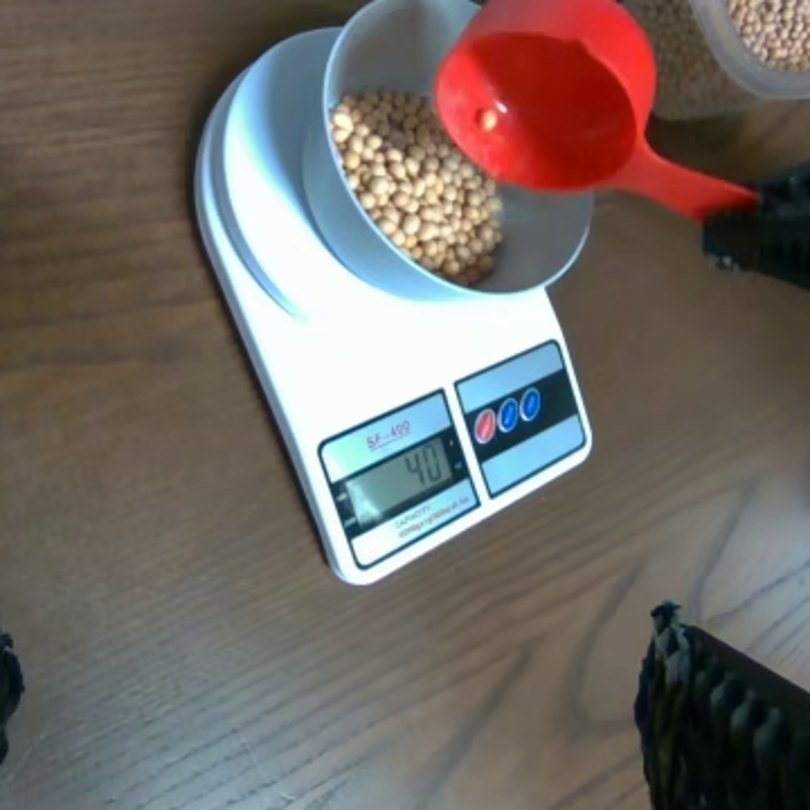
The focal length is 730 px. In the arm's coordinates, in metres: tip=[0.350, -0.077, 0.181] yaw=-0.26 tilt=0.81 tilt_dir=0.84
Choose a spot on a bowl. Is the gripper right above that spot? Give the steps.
Bowl: pixel (370, 48)
Where the gripper would land: (98, 614)
Error right in the image ≈ 0.074 m
Error up in the image ≈ 0.215 m
Image right, in the arm's axes = (cos(yaw), sin(yaw)) = (cos(-0.26), sin(-0.26)) = (0.966, -0.257)
Image up, in the arm's axes = (-sin(yaw), cos(yaw)) = (0.257, 0.966)
Move = error right × image right + error up × image up = 0.074 × (0.966, -0.257) + 0.215 × (0.257, 0.966) = (0.127, 0.189) m
Goal = tip + move = (0.350, -0.077) + (0.127, 0.189) = (0.477, 0.112) m
Distance to move = √(0.127² + 0.189²) = 0.228 m
Lined up (within 0.02 m)? 0.228 ≥ 0.02, so no
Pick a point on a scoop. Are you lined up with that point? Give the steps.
Scoop: pixel (545, 79)
Where the gripper would land: (98, 614)
Error right in the image ≈ 0.095 m
Error up in the image ≈ 0.158 m
Image right, in the arm's axes = (cos(yaw), sin(yaw)) = (cos(-0.26), sin(-0.26)) = (0.966, -0.257)
Image up, in the arm's axes = (-sin(yaw), cos(yaw)) = (0.257, 0.966)
Move = error right × image right + error up × image up = 0.095 × (0.966, -0.257) + 0.158 × (0.257, 0.966) = (0.132, 0.128) m
Goal = tip + move = (0.350, -0.077) + (0.132, 0.128) = (0.482, 0.051) m
Distance to move = √(0.132² + 0.128²) = 0.184 m
Lined up (within 0.02 m)? 0.184 ≥ 0.02, so no
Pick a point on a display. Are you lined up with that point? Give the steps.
Display: pixel (415, 471)
Where the gripper would land: (98, 614)
Error right in the image ≈ 0.123 m
Error up in the image ≈ 0.059 m
Image right, in the arm's axes = (cos(yaw), sin(yaw)) = (cos(-0.26), sin(-0.26)) = (0.966, -0.257)
Image up, in the arm's axes = (-sin(yaw), cos(yaw)) = (0.257, 0.966)
Move = error right × image right + error up × image up = 0.123 × (0.966, -0.257) + 0.059 × (0.257, 0.966) = (0.134, 0.025) m
Goal = tip + move = (0.350, -0.077) + (0.134, 0.025) = (0.484, -0.052) m
Distance to move = √(0.134² + 0.025²) = 0.136 m
Lined up (within 0.02 m)? 0.136 ≥ 0.02, so no
